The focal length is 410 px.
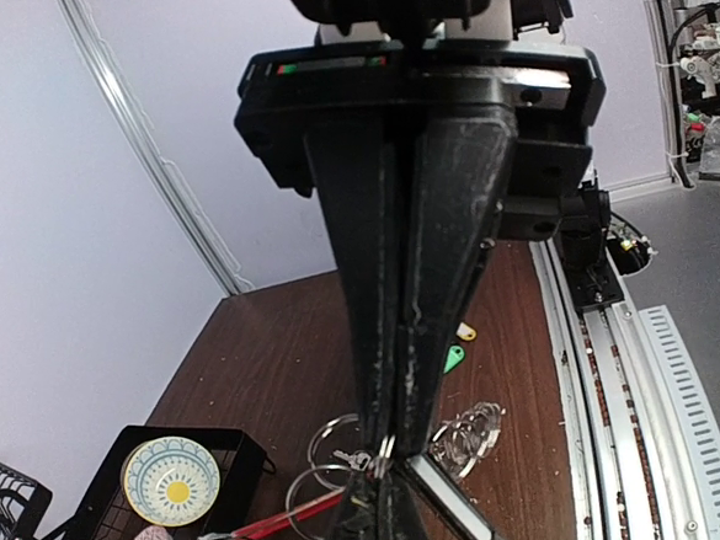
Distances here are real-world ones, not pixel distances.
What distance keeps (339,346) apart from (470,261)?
1.895ft

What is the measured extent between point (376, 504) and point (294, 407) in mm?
524

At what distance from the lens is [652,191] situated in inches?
23.95

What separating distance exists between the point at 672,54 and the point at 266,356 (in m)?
0.871

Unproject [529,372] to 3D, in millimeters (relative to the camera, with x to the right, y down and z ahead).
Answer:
(200, 120, 450)

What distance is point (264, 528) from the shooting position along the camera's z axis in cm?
40.5

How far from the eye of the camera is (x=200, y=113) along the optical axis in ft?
2.503

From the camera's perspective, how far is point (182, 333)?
843 mm

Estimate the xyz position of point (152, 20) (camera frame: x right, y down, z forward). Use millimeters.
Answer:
(-417, -496, 652)

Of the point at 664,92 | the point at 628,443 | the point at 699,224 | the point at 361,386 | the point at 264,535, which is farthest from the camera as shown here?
the point at 664,92

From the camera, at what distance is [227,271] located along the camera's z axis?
3.245ft

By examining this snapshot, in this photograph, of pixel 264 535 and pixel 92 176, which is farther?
pixel 92 176

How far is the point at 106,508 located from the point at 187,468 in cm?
19.1

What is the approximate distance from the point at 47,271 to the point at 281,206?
0.487 m

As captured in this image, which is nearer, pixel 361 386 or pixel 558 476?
pixel 361 386

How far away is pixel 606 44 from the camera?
0.526 metres

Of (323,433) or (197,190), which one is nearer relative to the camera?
(323,433)

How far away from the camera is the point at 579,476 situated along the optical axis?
1.051 feet

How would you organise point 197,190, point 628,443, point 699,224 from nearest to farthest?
point 628,443 → point 699,224 → point 197,190

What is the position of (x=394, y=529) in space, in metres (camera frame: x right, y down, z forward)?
(0.006, 0.047, 0.065)

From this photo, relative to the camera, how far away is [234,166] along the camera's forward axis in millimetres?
824

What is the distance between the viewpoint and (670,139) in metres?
0.571

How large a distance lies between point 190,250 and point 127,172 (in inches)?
9.39
